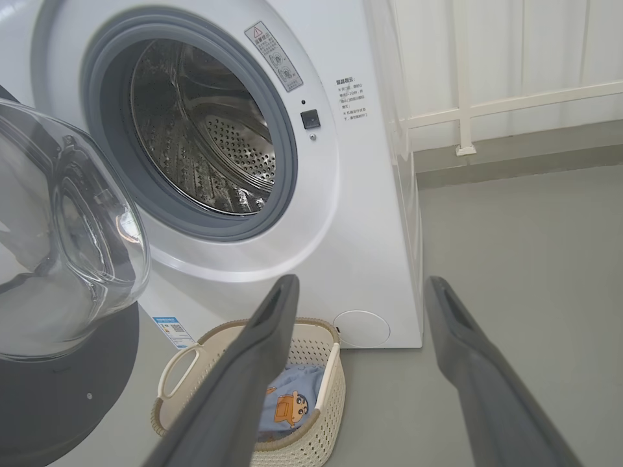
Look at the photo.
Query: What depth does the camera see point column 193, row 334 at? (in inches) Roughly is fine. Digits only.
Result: 30
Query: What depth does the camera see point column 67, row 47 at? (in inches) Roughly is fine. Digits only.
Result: 19
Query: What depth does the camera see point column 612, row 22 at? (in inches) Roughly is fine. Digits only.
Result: 35
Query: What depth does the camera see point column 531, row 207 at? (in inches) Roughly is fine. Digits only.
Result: 36
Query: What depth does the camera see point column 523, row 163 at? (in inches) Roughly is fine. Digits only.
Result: 42
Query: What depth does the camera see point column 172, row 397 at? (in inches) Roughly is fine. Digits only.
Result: 22
